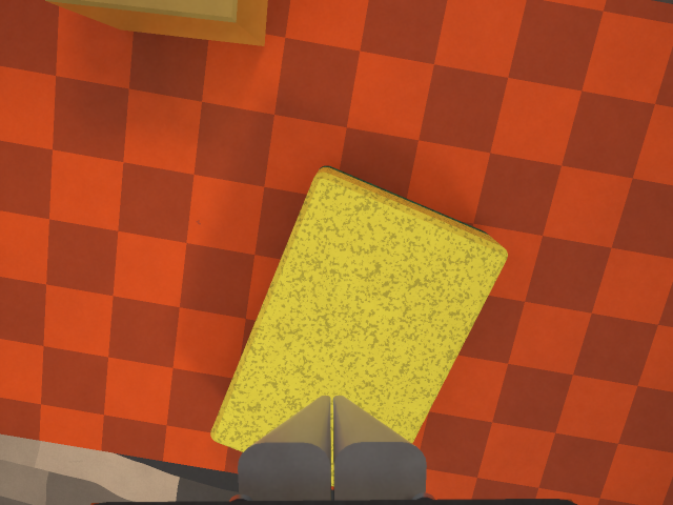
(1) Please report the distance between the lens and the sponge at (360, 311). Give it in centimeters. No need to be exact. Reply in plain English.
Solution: 19 cm from the camera.
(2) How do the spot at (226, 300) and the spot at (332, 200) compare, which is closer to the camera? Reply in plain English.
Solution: The spot at (332, 200) is nearer the lens.
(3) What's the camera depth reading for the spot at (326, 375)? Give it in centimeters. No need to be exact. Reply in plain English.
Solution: Around 20 cm.
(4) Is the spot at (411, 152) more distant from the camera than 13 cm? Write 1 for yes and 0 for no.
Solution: 1
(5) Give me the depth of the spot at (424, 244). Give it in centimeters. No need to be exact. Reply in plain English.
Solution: The camera is 18 cm from the spot at (424, 244).
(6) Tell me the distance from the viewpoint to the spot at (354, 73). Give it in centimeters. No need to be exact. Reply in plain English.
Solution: It's 20 cm away.
